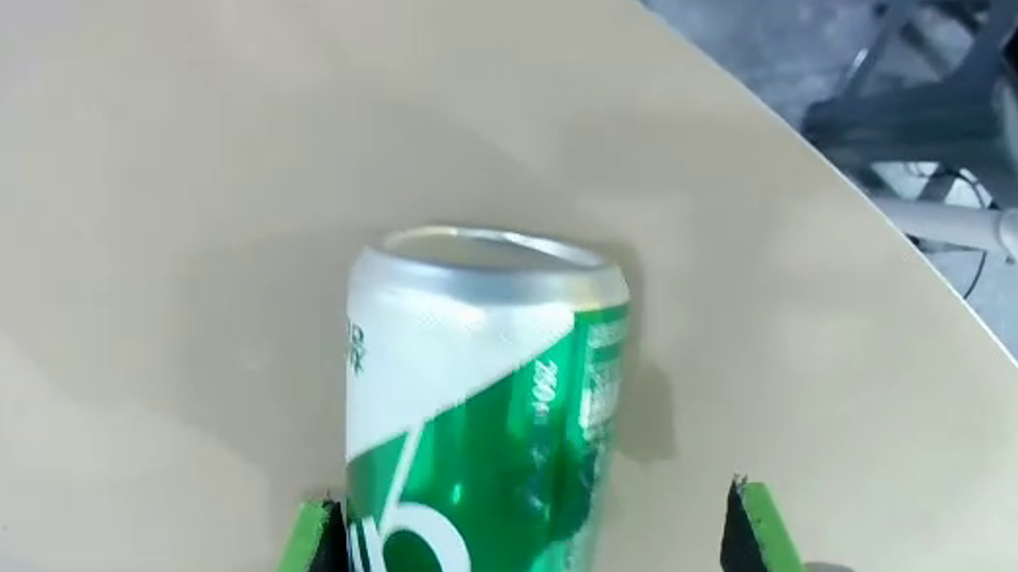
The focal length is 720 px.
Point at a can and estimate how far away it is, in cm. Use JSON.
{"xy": [483, 329], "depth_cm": 11.4}
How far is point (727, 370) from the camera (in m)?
0.169
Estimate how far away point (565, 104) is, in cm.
15.7
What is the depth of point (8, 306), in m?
0.166
